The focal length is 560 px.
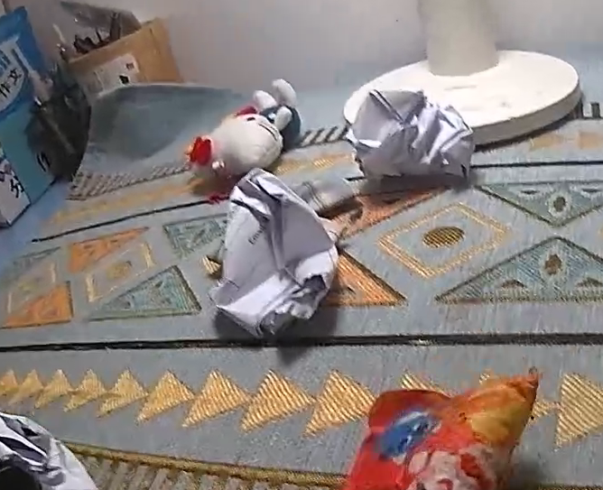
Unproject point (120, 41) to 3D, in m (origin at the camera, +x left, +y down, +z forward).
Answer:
(0.167, -0.188, 0.464)

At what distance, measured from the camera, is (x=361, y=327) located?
20.9 cm

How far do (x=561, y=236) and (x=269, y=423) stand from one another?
13.9cm

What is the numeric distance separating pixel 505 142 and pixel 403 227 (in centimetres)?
9.3

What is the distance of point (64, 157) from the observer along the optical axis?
1.878 feet

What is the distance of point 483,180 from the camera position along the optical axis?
27.1cm

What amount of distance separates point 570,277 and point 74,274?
0.307m

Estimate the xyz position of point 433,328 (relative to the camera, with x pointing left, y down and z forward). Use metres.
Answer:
(-0.048, 0.030, 0.196)

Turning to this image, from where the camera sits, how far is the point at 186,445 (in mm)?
191

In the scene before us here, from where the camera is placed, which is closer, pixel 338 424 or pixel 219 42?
pixel 338 424

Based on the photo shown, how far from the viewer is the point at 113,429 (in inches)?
8.45

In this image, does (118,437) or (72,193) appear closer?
(118,437)

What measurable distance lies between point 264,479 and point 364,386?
0.046 meters

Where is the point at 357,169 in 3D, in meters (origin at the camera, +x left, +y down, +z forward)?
(-0.031, -0.045, 0.328)

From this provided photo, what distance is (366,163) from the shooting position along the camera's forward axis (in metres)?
0.274

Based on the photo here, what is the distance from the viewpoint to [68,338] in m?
0.292

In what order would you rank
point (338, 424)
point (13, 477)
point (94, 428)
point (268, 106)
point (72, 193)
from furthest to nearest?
point (72, 193) → point (268, 106) → point (94, 428) → point (338, 424) → point (13, 477)

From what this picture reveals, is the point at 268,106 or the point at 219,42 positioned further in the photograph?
the point at 219,42

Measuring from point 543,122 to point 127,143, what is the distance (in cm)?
36.3

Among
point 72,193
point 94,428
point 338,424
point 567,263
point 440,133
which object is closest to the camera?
point 338,424

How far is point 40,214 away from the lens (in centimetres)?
53.4

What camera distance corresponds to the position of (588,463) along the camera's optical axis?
12.9 cm

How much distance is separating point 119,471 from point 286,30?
1.309 ft
